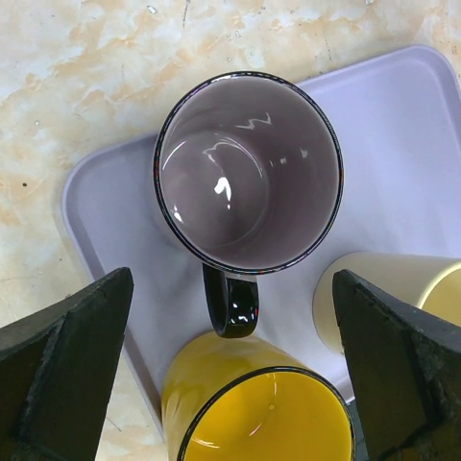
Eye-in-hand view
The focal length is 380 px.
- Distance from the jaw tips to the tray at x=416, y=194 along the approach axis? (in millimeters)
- about 132 millimeters
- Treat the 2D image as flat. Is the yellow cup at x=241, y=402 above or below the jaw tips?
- below
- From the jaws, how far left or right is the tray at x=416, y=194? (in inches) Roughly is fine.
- 6 inches to the right
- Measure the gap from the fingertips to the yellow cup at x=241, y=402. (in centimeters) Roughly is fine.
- about 13 centimeters
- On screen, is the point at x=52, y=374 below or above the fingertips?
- below
